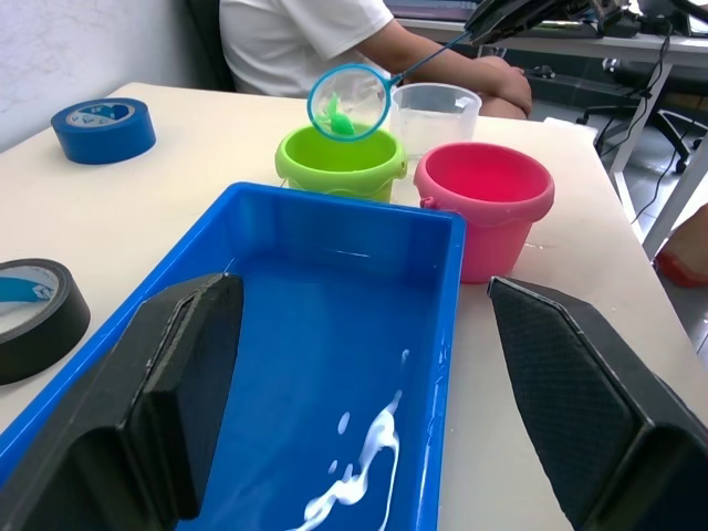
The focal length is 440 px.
the surface at column 115, row 357 vs the surface at column 626, row 51, which is further away the surface at column 626, row 51
The surface at column 551, row 388 to the surface at column 133, row 115, how far? 593 mm
How distant is the surface at column 381, row 170 from the surface at column 219, row 337? 280 mm
how far is the surface at column 626, row 51 from the surface at column 115, row 357 in real life 1316 mm
What is the distance between the camera and the surface at column 431, row 510? 154 mm
What's the depth to the surface at column 133, row 115? 537 mm
How much deeper does the surface at column 381, row 170 sit in the image than the surface at column 219, row 337? 262 mm
